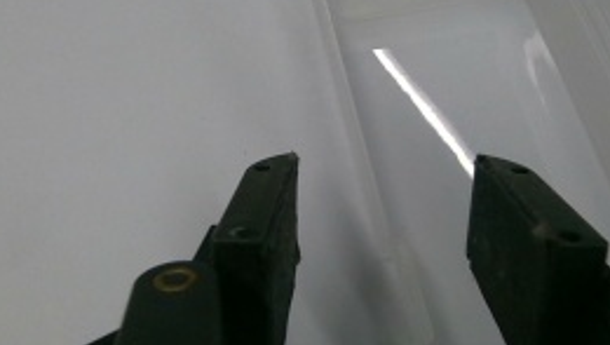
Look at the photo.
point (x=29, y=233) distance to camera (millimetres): 138
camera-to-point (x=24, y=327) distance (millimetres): 129
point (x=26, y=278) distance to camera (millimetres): 134
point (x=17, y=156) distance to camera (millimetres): 146
